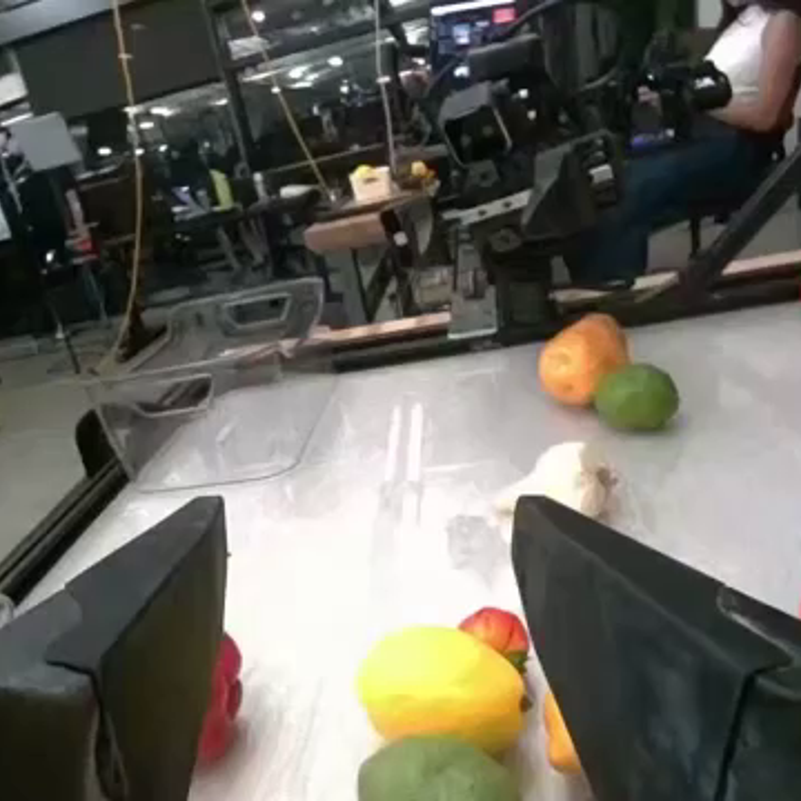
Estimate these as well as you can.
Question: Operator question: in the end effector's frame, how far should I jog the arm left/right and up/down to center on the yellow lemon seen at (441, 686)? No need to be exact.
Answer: Move 4 centimeters to the right and 14 centimeters down.

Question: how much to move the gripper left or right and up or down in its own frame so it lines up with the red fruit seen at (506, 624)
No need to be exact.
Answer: Aligning the claw with the red fruit seen at (506, 624) in the end effector's frame takes 8 centimeters to the right and 15 centimeters down.

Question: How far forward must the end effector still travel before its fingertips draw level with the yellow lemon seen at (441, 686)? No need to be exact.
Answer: Roughly 12 centimeters.

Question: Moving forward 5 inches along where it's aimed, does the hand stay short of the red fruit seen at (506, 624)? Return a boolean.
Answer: true

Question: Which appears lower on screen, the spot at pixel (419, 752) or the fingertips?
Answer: The spot at pixel (419, 752) is lower in the frame.

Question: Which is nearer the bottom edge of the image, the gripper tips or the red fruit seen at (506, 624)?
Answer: The red fruit seen at (506, 624) is nearer the bottom of the image than the gripper tips.

